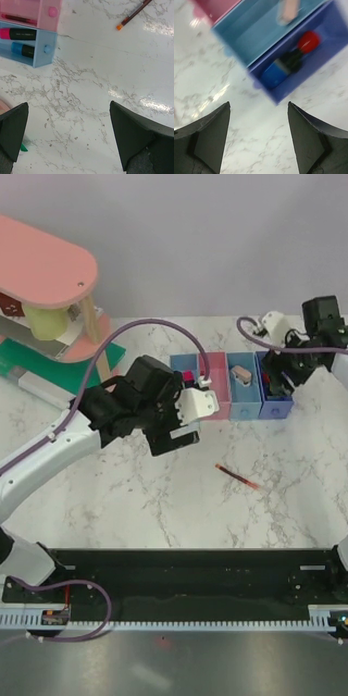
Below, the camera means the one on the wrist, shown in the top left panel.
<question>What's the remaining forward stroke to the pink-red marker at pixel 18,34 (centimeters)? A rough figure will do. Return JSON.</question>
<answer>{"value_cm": 23}</answer>
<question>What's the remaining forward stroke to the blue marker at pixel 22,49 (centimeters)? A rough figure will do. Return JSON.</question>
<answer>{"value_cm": 21}</answer>
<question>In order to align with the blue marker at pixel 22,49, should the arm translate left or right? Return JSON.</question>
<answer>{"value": "left"}</answer>
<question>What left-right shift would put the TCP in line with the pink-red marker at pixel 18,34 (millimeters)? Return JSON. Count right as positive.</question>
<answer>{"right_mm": -123}</answer>
